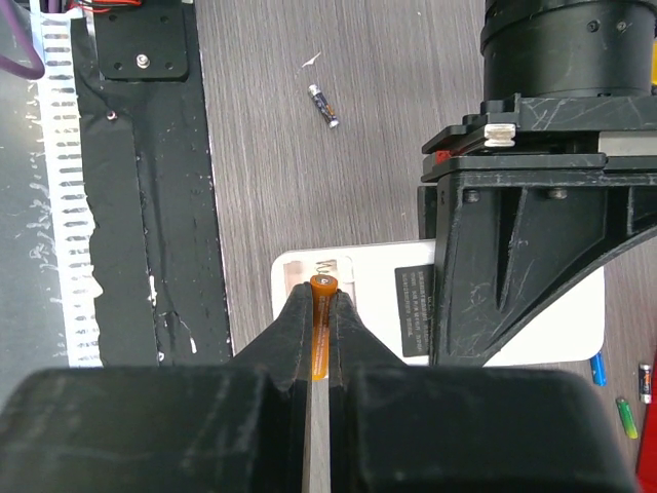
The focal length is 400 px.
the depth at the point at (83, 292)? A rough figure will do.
0.32 m.
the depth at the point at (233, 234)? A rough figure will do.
0.35 m.
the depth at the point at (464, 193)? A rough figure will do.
0.14 m.
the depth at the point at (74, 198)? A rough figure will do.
0.32 m.
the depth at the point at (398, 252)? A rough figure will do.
0.16 m.
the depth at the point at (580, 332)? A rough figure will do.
0.16 m.
